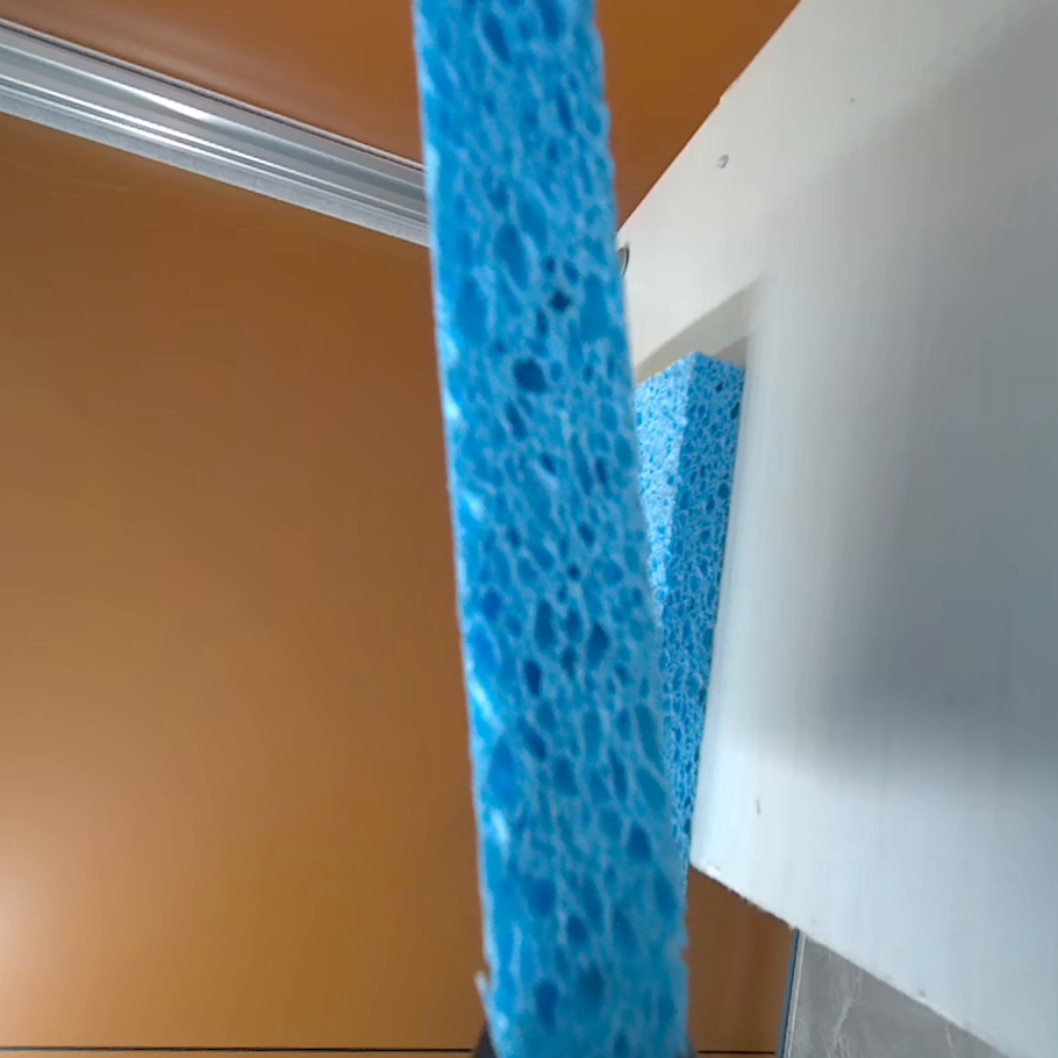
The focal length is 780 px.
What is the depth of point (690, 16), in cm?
42.2
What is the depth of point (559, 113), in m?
0.069
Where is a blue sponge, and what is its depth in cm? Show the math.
Pixel: (580, 860)
Opposite edges: (459, 601), (648, 587)
Size in pixels = sqrt((648 - 459)^2 + (601 - 587)^2) = 190 px
Physical size: about 1.6 cm
Depth = focal length * physical size / size in pixels = 780 * 1.6 / 190 = 6.6 cm
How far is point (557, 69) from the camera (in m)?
0.070
